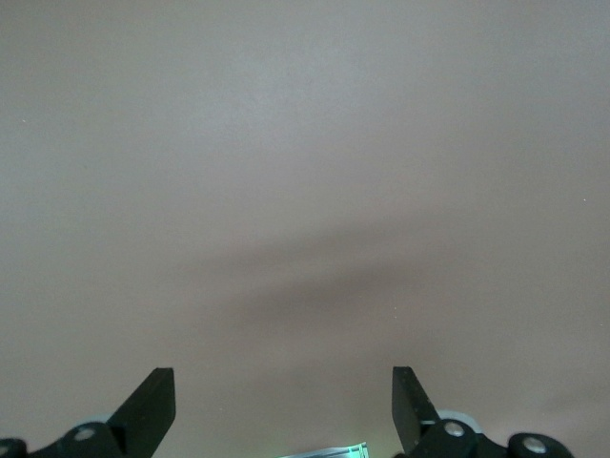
Could you tell me how far apart point (352, 397) and point (22, 101) really are? -> 67.5cm.
Which one's nearer, point (466, 146) or point (352, 397)? -> Point (466, 146).
What distance is point (120, 147) from the camera at? -> 53.2cm.
Between point (312, 187) and point (466, 146), how far is it? -> 23.6cm.
Need depth of point (312, 187) from the camera. -> 55.0cm.
Point (162, 281) — depth? -> 57.6cm.
